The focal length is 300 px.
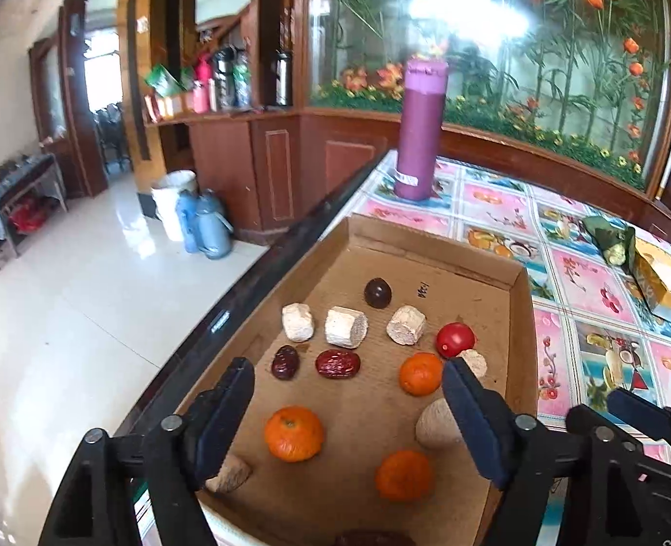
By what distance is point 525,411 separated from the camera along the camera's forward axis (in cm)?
15.7

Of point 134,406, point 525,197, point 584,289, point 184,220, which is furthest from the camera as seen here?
point 184,220

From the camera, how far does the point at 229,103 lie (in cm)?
137.7

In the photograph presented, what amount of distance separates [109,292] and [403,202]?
1.703 metres

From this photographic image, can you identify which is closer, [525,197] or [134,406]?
[134,406]

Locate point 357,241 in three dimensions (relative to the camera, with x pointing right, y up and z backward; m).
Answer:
(0.025, 0.036, -0.342)

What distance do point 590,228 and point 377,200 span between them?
398mm

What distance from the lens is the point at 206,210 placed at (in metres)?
1.404

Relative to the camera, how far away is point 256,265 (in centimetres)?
33.1

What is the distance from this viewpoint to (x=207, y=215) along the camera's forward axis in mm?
1408

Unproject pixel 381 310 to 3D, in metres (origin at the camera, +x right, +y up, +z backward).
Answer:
(0.041, -0.033, -0.263)

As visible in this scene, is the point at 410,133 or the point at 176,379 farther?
the point at 410,133

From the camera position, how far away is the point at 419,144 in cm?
39.8

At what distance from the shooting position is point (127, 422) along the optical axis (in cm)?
17.7

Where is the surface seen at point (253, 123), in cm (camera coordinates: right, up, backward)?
(-38.3, 69.0, -122.6)

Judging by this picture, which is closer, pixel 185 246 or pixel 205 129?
pixel 205 129

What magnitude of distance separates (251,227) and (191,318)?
602 mm

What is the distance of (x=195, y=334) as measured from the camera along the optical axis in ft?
0.827

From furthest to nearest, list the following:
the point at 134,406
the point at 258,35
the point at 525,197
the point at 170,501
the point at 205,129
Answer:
the point at 205,129, the point at 258,35, the point at 525,197, the point at 134,406, the point at 170,501

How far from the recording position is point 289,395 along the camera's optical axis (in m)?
0.200

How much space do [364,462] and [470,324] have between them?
15.7 cm

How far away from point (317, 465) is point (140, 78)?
213.5 cm

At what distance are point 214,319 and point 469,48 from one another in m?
1.351
